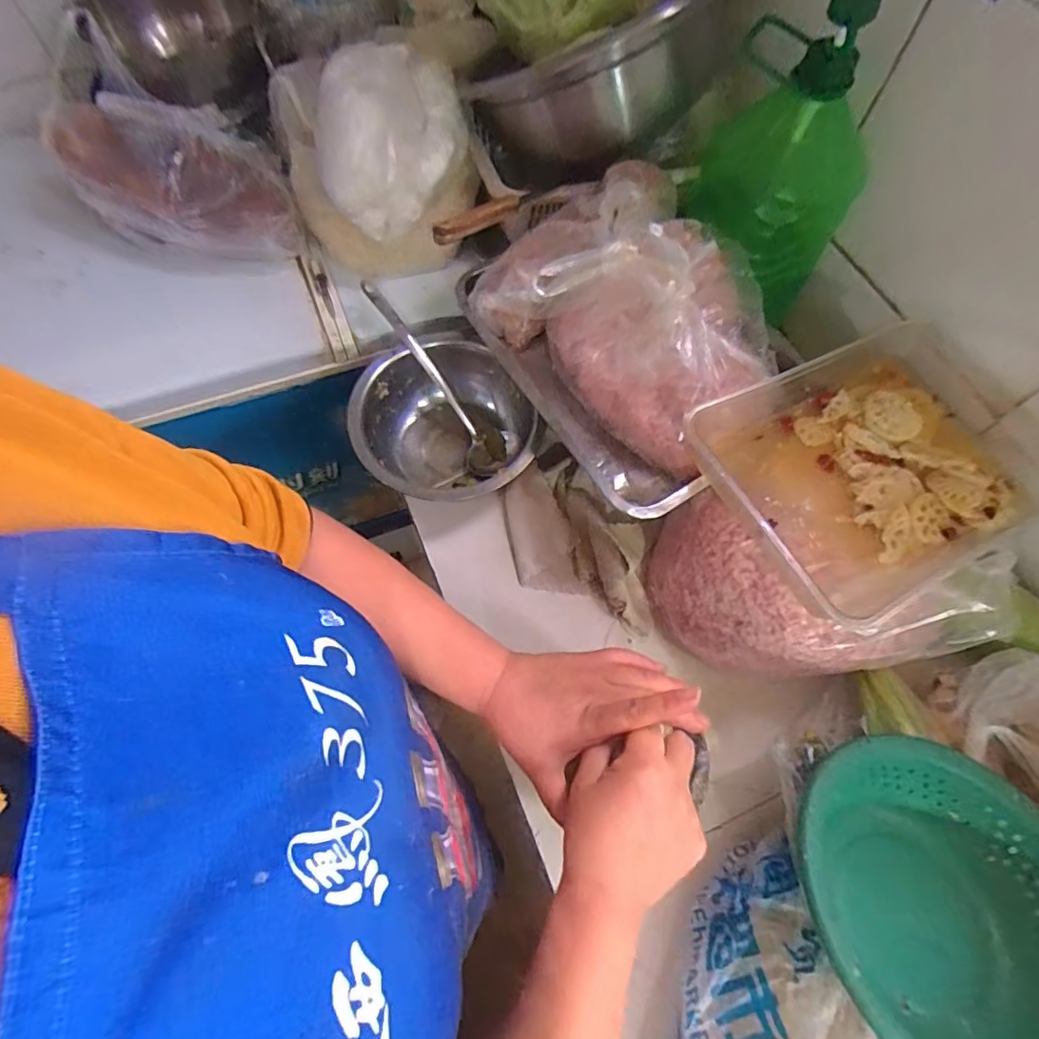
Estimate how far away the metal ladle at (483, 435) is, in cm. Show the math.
Endpoints: (367, 281), (483, 478)
Real span ≈ 28.6 cm
Span in pixels = √((483 − 367)² + (478 − 281)²) = 229 px
Focal length ≈ 560 px
Distance = focal length × real span ÷ span in pixels = 560 × 28.6 ÷ 229 = 69.9 cm
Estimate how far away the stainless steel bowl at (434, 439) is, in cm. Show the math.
Endpoints: (346, 422), (540, 422)
Real span ≈ 23.5 cm
Span in pixels = 540 − 346 = 194 px
Distance = focal length × real span ÷ span in pixels = 560 × 23.5 ÷ 194 = 67.8 cm
